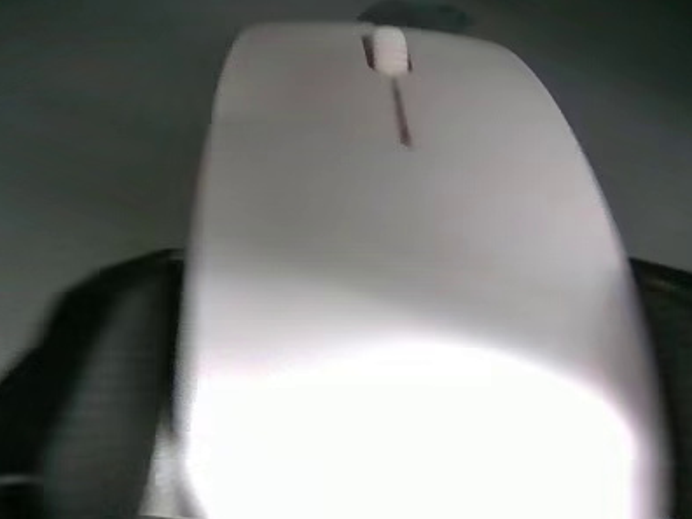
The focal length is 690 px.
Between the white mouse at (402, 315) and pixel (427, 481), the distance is 0.7 inches.
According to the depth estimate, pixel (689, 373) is 3.2 inches from the camera.
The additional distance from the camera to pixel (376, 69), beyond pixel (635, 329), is 1.3 inches.
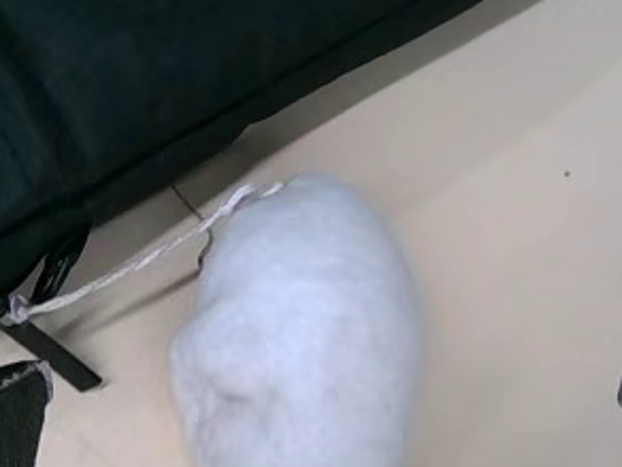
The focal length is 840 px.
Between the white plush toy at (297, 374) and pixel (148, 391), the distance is 2.0 inches.
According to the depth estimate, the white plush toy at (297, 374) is 6.9 inches from the camera.
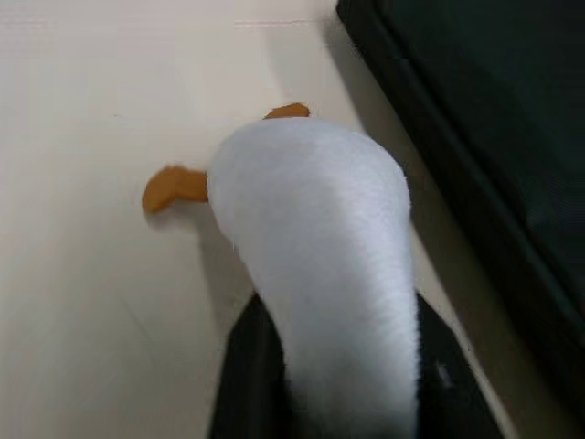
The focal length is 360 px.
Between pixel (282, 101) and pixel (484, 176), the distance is 3.8 inches.
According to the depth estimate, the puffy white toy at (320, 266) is 2.3 inches from the camera.
